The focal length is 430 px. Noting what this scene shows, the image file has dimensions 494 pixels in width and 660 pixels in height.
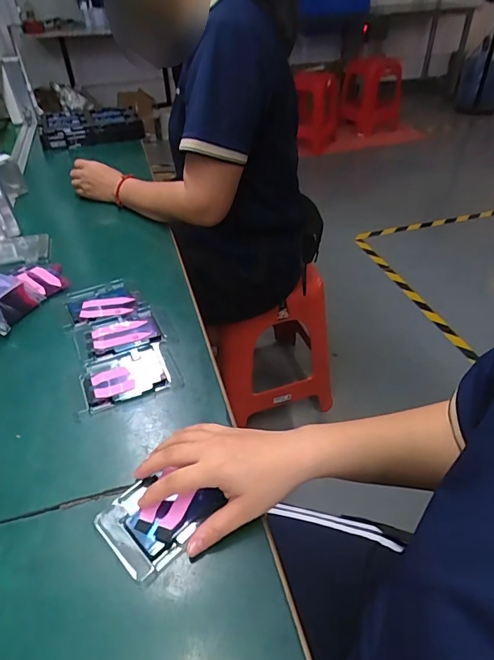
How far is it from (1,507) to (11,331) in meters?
0.268

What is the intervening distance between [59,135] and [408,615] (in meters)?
1.277

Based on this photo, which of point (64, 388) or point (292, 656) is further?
point (64, 388)

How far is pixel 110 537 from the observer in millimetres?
378

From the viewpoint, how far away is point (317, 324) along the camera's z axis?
114.5 cm

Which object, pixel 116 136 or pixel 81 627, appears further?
pixel 116 136

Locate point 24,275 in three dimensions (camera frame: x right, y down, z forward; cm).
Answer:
(-34.9, -8.6, 67.6)

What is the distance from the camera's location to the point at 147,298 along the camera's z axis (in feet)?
2.127

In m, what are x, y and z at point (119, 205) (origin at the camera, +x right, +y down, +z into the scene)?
(-0.258, -0.251, 0.874)

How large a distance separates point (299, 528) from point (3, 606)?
327mm

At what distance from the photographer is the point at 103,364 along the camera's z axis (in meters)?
0.532

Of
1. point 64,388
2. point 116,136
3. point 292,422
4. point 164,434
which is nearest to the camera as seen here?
point 164,434

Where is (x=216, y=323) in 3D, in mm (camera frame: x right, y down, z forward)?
(-72, -16, 1026)

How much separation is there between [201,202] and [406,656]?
0.697 m

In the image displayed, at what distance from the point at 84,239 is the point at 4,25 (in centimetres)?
61.3

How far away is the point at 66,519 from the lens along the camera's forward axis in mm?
396

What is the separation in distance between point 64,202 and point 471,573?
137.6 centimetres

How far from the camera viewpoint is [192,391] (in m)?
0.510

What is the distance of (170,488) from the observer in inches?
14.91

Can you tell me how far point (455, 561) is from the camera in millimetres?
236

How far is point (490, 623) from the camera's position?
0.205 metres

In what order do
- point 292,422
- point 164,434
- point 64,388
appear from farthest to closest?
point 292,422 > point 64,388 > point 164,434

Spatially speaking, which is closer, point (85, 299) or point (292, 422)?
point (85, 299)
